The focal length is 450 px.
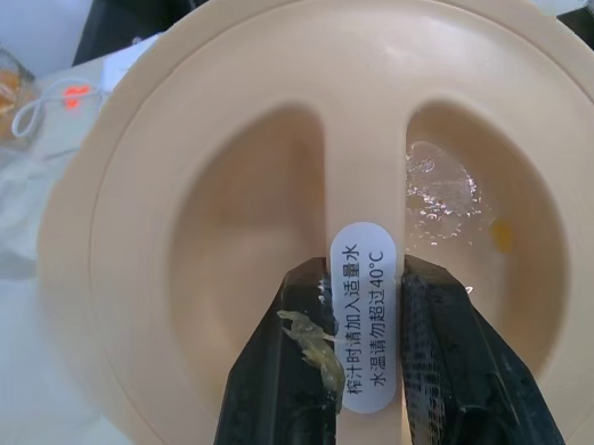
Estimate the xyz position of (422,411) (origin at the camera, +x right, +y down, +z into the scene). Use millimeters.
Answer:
(21, 32, 73)

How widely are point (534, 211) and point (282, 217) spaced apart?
6.0 cm

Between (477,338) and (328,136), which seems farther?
(328,136)

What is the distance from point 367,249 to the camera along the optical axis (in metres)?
0.087

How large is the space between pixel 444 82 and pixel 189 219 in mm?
62

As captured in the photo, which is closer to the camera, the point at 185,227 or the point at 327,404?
the point at 327,404

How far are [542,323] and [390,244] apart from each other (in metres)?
0.046

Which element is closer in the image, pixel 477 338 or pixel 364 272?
pixel 477 338

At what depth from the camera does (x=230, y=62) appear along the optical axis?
94 millimetres

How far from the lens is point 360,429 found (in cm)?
9.3

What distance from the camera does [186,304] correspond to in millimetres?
107

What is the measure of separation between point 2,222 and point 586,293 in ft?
1.453

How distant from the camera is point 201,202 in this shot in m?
0.102

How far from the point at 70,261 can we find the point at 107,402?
3.4 centimetres

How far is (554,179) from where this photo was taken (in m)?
0.095

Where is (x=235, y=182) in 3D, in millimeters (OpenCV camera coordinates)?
(-14, -9, 106)

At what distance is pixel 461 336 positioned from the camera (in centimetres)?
6.7

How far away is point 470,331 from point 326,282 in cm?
2.7

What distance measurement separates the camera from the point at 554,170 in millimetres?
95

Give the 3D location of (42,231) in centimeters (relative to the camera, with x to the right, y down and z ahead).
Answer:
(-5.7, 0.2, 10.3)

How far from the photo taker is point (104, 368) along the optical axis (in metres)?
0.102
